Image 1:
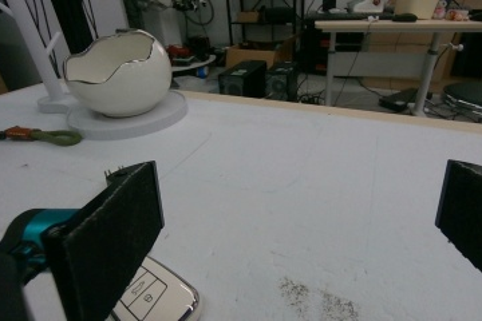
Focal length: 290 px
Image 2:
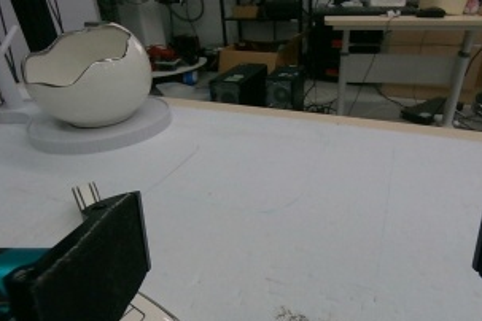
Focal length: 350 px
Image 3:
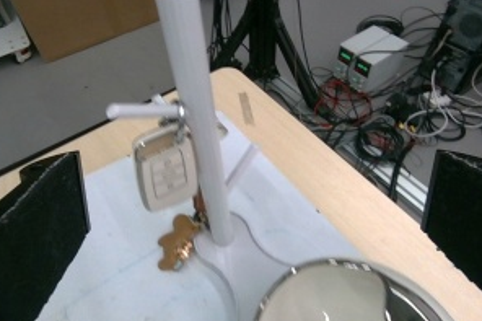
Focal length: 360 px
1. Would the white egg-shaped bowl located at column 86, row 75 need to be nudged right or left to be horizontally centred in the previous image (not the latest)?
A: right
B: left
A: right
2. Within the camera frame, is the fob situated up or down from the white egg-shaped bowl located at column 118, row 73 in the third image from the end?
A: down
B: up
A: down
